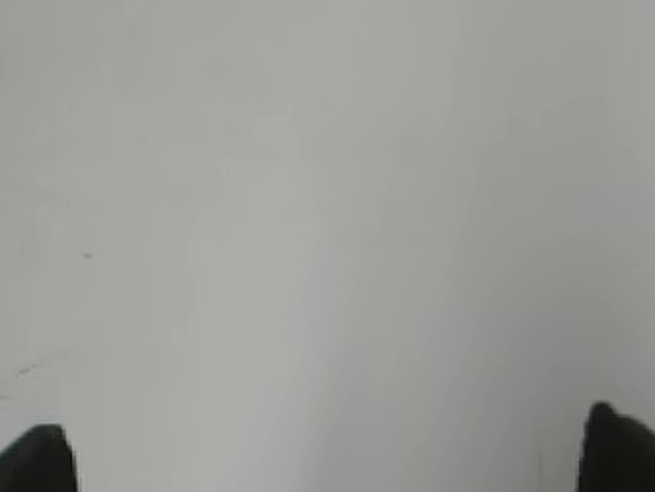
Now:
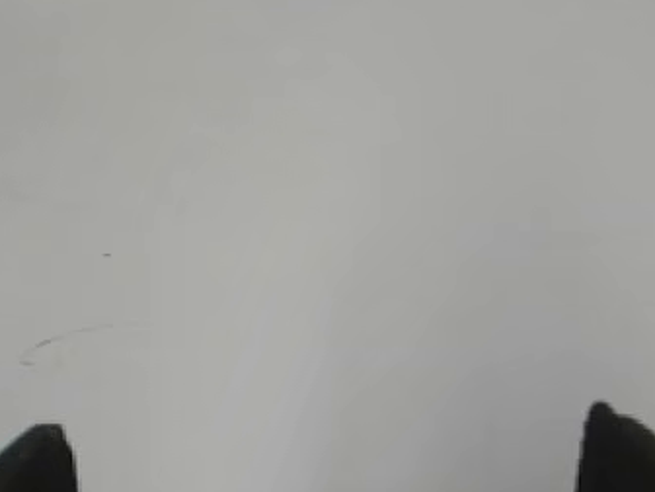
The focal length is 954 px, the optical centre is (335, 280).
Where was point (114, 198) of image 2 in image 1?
[100, 186]
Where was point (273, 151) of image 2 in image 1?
[286, 119]
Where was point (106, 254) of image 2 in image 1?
[94, 260]
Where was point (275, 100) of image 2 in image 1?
[287, 52]
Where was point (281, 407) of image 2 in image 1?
[302, 451]
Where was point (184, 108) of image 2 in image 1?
[178, 65]
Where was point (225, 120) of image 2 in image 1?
[227, 79]
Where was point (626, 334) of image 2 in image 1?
out of view
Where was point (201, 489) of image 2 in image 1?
out of view
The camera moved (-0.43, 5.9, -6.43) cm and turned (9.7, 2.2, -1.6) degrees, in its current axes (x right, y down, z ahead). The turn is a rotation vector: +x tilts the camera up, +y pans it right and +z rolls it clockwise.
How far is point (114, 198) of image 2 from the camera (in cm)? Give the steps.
In image 1: (100, 186)
Lens distortion: small
Without the rotation = (100, 186) rotated by (-9.7, -2.2, 1.6) degrees = (62, 341)
Disparity in y = 341 − 198 = 143 px
Pixels from centre = 341 − 280 = 61 px
Depth = (focal length × move down − pixels from centre × move ahead) ÷ disparity = (954 × 5.9 − 61 × (-6.43)) ÷ 143 = (5628.6 − (-392.23)) ÷ 143 = 6020.83 ÷ 143 = 42.1 cm
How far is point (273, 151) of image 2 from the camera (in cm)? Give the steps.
In image 1: (286, 119)
Lens distortion: small
Without the rotation = (286, 119) rotated by (-9.7, -2.2, 1.6) degrees = (252, 280)
Disparity in y = 280 − 151 = 129 px
Pixels from centre = 280 − 280 = 0 px
Depth = (focal length × move down − pixels from centre × move ahead) ÷ disparity = (954 × 5.9 − 0 × (-6.43)) ÷ 129 = (5628.6 − 0) ÷ 129 = 5628.6 ÷ 129 = 43.6 cm
